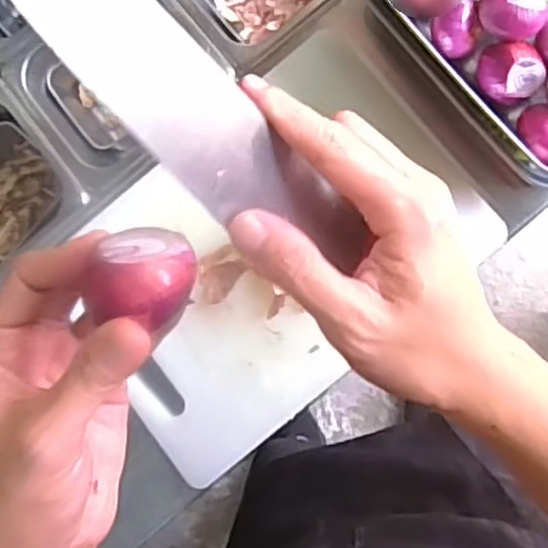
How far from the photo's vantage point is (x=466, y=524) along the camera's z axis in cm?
56.0

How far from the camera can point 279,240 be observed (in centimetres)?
28.8

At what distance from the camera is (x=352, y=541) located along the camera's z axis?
58.2cm

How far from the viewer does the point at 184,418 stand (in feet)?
2.11

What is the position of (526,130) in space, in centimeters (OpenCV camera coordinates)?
(18.9, -10.7, 51.8)

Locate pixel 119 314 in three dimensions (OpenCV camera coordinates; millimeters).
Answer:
(-61, 15, 287)

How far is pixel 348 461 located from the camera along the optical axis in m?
0.77

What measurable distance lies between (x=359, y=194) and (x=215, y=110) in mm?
70

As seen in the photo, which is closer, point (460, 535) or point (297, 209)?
point (297, 209)

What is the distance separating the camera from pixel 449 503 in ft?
2.08

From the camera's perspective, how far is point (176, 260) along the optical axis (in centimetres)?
29.4

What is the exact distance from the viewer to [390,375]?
1.000 ft

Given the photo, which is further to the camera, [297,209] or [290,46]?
[290,46]

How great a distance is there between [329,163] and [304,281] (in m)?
0.05

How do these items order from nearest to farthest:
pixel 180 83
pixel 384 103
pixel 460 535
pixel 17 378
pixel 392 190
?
pixel 180 83, pixel 392 190, pixel 17 378, pixel 460 535, pixel 384 103

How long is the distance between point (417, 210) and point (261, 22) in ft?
1.59

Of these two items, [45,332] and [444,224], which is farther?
[45,332]

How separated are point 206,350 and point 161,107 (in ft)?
1.29

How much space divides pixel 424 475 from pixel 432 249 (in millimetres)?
427

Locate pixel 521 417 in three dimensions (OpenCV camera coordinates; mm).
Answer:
(107, 61, 317)

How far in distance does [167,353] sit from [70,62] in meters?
0.43

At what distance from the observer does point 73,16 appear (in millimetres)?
227

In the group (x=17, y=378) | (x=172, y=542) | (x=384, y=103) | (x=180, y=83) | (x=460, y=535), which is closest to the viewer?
(x=180, y=83)
